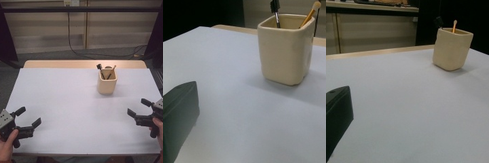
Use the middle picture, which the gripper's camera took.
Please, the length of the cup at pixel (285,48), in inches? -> Around 5.3 in, longest side.
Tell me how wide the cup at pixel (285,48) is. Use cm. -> roughly 9.3 cm
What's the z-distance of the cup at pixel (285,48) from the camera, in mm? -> The camera is 244 mm from the cup at pixel (285,48).
